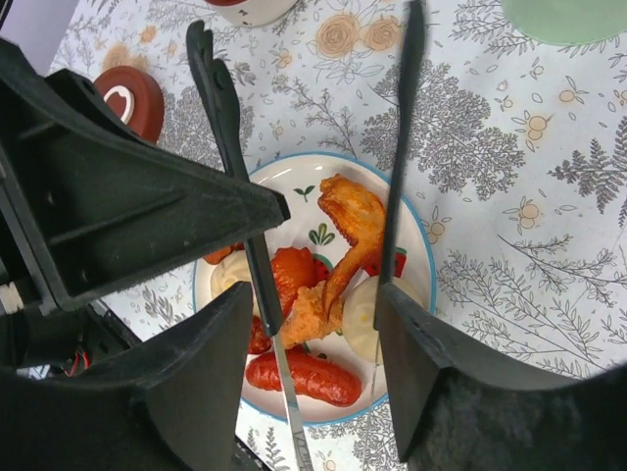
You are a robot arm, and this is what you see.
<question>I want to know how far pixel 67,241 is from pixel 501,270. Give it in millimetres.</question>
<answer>approx. 251 millimetres</answer>
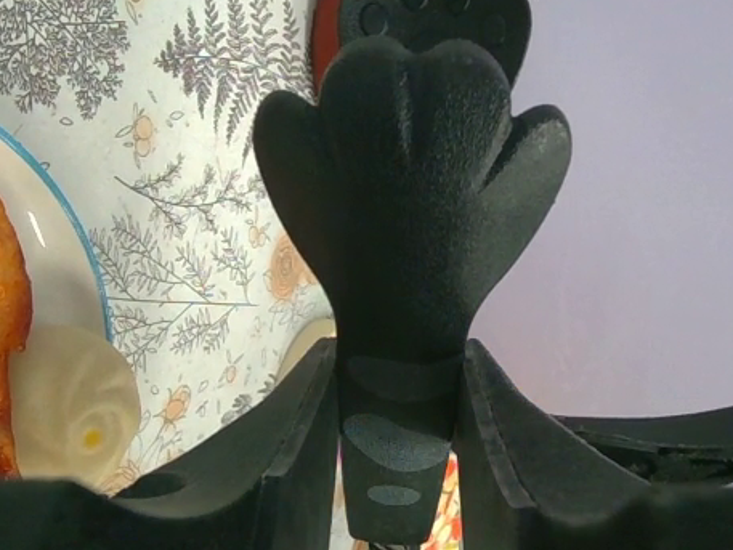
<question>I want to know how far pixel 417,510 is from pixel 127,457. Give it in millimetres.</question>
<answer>approx. 197 millimetres</answer>
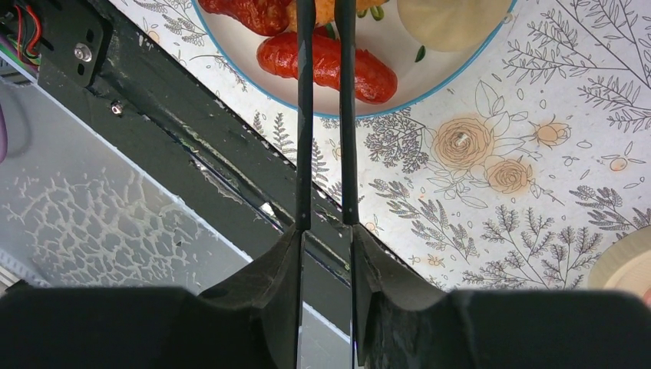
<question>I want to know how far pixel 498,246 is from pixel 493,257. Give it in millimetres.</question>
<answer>approx. 12 millimetres</answer>
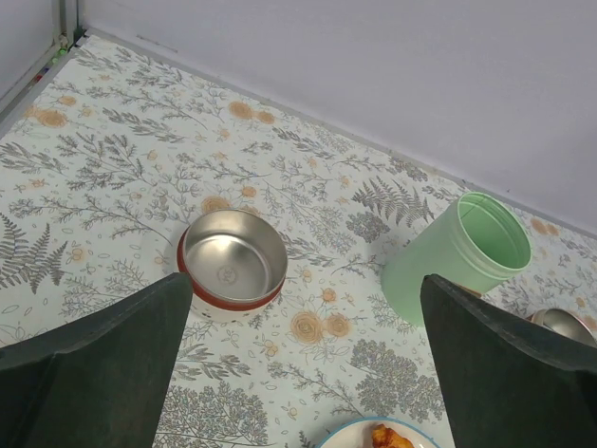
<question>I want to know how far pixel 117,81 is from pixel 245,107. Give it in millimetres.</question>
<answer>approx. 184 millimetres</answer>
